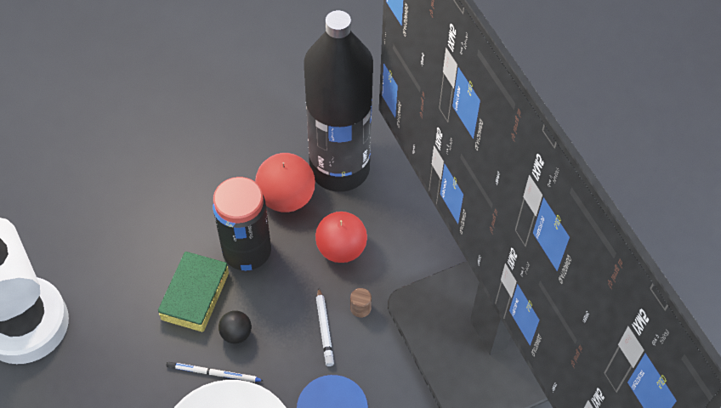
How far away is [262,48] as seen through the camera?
160.2 centimetres

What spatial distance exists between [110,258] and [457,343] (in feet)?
1.592

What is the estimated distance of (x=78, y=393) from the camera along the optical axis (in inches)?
50.94

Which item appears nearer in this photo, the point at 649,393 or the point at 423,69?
the point at 649,393

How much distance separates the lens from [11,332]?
1286mm

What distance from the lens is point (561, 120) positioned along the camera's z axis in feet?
5.032

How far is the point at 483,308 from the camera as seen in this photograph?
127.4 centimetres

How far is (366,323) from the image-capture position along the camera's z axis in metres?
1.350

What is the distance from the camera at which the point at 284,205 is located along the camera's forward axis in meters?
1.396

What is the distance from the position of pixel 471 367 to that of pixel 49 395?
1.763 ft

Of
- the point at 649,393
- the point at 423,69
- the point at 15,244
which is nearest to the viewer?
the point at 649,393

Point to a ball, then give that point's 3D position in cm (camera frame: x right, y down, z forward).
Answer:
(235, 326), at (-16.0, 15.7, 130.1)

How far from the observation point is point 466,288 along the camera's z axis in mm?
1369

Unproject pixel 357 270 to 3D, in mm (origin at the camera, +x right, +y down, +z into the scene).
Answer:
(-4, 91, 1393)

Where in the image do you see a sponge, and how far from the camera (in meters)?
(193, 291), 1.342 meters

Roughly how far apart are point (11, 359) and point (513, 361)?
641 mm

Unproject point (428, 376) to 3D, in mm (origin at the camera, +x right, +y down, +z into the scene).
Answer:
(86, 221, 1300)

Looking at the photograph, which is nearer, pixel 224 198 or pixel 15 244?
pixel 15 244

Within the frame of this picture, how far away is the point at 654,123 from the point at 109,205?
31.96 inches
